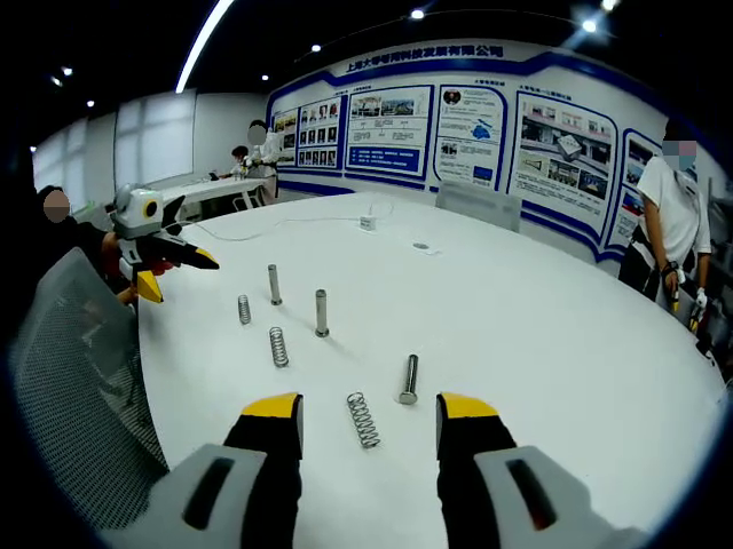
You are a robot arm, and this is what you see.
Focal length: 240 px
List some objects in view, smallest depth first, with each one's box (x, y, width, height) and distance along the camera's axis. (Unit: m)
metal spring: [346, 392, 34, 56]; 0.174 m
metal pin: [399, 355, 19, 50]; 0.199 m
metal spring: [269, 327, 20, 40]; 0.244 m
metal pin: [315, 289, 15, 48]; 0.274 m
metal spring: [238, 295, 13, 30]; 0.288 m
metal pin: [268, 264, 14, 41]; 0.321 m
small white box: [360, 215, 17, 16]; 0.640 m
gray mesh chair: [436, 182, 85, 50]; 1.039 m

